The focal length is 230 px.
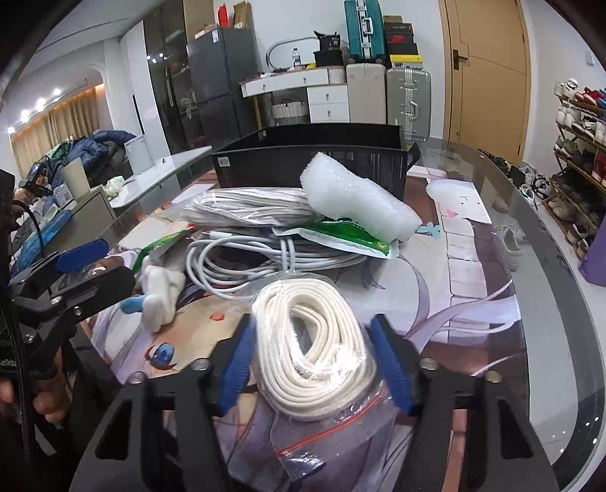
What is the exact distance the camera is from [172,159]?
3.393ft

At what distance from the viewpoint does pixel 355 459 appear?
0.254 ft

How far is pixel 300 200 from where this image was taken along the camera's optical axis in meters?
0.15

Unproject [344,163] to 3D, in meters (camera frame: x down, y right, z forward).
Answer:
(-0.077, 0.024, 0.169)

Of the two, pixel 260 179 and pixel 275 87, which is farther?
pixel 275 87

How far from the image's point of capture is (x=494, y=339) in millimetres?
110

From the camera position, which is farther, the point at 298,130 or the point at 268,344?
the point at 298,130

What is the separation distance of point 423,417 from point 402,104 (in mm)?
1931

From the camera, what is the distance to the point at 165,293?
0.13m

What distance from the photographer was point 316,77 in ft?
4.74

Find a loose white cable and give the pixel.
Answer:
[265,257]

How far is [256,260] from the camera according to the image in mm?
168

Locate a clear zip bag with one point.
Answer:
[314,341]

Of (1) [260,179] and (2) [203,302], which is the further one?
(1) [260,179]

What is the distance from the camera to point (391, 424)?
88mm

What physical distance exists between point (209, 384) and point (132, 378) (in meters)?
0.03

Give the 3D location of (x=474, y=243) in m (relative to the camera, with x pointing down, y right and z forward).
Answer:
(-0.017, 0.147, 0.178)

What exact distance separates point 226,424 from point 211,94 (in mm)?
2612

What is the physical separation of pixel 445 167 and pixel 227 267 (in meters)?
0.37
